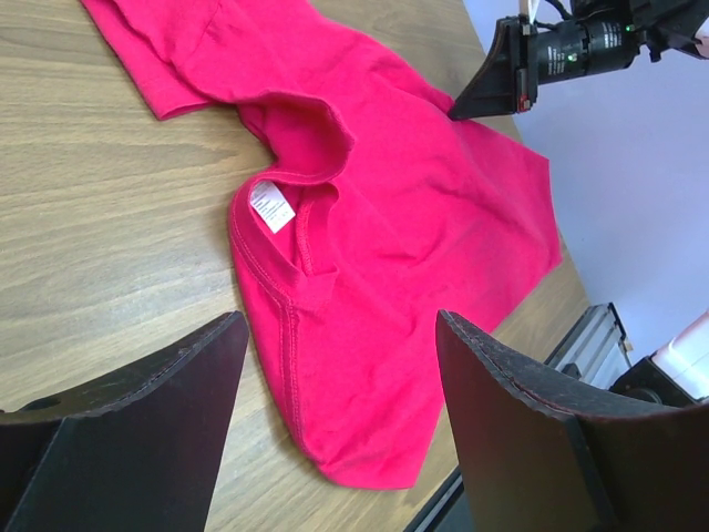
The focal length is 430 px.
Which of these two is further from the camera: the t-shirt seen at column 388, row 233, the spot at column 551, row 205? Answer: spot at column 551, row 205
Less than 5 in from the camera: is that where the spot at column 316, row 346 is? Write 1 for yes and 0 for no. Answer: 0
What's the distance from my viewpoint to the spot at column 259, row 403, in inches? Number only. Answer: 11.0
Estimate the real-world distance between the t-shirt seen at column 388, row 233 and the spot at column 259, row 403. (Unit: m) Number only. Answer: 0.186
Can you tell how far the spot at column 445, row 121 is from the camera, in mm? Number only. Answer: 509
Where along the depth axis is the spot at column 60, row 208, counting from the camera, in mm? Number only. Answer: 234
